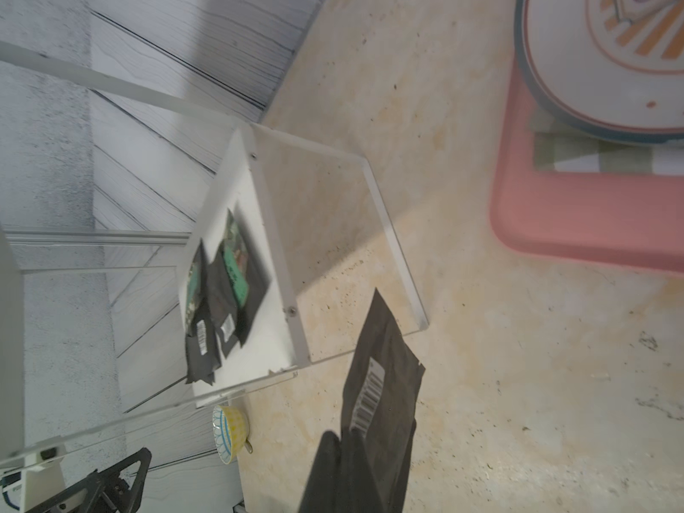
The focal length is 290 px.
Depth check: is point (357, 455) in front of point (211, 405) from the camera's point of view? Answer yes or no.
Yes.
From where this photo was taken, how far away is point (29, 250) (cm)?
68.2
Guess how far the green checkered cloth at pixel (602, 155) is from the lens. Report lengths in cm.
18.8
